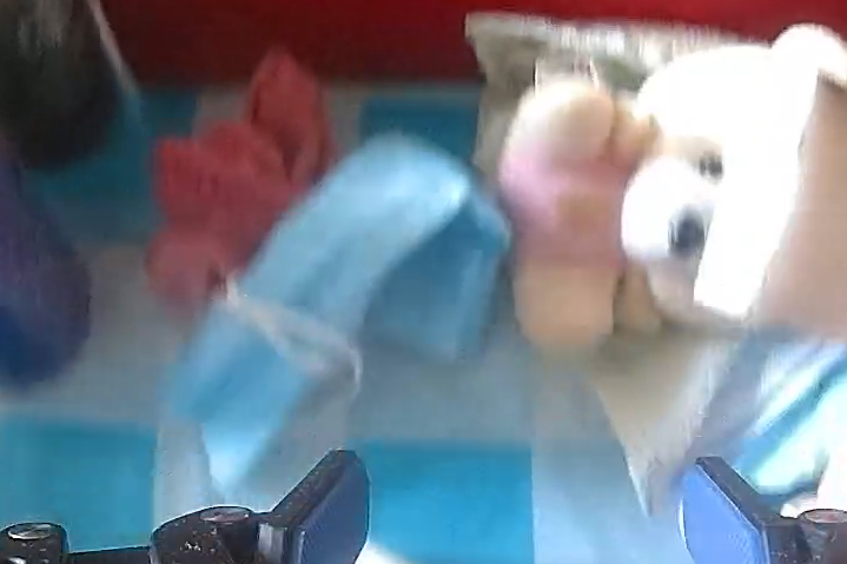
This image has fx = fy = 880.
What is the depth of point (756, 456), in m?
0.253
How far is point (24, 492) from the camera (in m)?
0.220
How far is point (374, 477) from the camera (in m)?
0.244
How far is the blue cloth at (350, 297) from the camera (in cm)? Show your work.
True size ≈ 10.1 cm
Edge pixels: (181, 419), (493, 195)
Size in the image = √((493 - 181)² + (419 - 195)²) = 384 px
Distance = focal length · true size / size in the image = 880 · 10.1 / 384 = 23.1 cm
